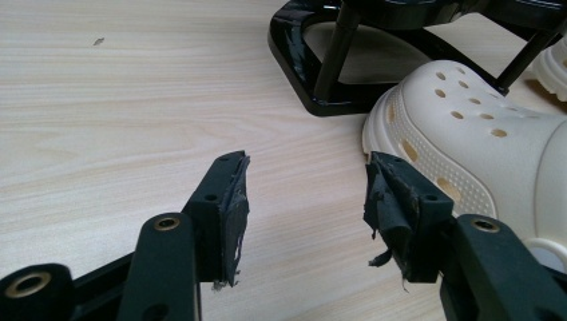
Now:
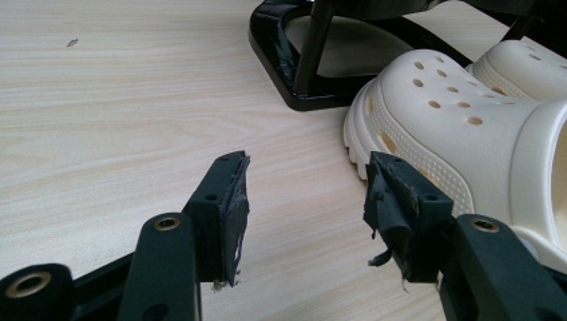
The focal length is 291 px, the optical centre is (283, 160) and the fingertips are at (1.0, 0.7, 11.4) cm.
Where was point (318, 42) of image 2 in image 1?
[342, 49]
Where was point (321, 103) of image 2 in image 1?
[341, 109]
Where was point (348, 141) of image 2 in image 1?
[367, 147]
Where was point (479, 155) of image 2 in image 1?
[503, 167]
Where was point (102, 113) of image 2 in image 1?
[128, 111]
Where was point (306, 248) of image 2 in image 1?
[327, 251]
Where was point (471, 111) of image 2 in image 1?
[494, 123]
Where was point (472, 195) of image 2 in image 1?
[495, 206]
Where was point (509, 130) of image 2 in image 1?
[534, 143]
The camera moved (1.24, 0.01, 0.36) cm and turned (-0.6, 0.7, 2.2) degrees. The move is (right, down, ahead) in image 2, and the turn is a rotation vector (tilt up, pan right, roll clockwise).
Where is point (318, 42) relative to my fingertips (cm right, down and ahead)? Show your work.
Match in image 1: (342, 49)
Lens distortion: small
Corrected for the turn = (342, 49) rotated by (0.6, -0.7, -2.2) degrees = (334, 44)
Shift in x = 334 - 318 = 16 px
Pixels from centre = 334 - 283 = 51 px
Depth = (focal length * move right - pixels from centre * move ahead) / shift = (291 * 1.24 - 51 * 0.36) / 16 = (360.84 - 18.36) / 16 = 342.48 / 16 = 21.4 cm
Right of the camera = (x - centre x) * depth / focal length = (318 - 283) * 21.4 / 291 = 2.6 cm
Down from the camera = (y - centre y) * depth / focal length = (42 - 160) * 21.4 / 291 = -8.7 cm
Offset = (right, down, depth) - fingertips = (2.6, -8.7, 21.4) - (1.0, 0.7, 11.4) = (1.6, -9.4, 10.0) cm
If I closed now, would that point be between the fingertips? no
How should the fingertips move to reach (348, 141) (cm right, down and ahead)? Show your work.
Match in image 1: (367, 147)
Lens distortion: small
Corrected for the turn = (367, 147) rotated by (0.6, -0.7, -2.2) degrees = (363, 141)
Shift in x = 363 - 348 = 15 px
Pixels from centre = 363 - 283 = 80 px
Depth = (focal length * move right - pixels from centre * move ahead) / shift = (291 * 1.24 - 80 * 0.36) / 15 = (360.84 - 28.8) / 15 = 332.04 / 15 = 22.1 cm
Right of the camera = (x - centre x) * depth / focal length = (348 - 283) * 22.1 / 291 = 4.9 cm
Down from the camera = (y - centre y) * depth / focal length = (141 - 160) * 22.1 / 291 = -1.4 cm
Offset = (right, down, depth) - fingertips = (4.9, -1.4, 22.1) - (1.0, 0.7, 11.4) = (3.9, -2.1, 10.7) cm
If I closed now, would that point be between the fingertips? no
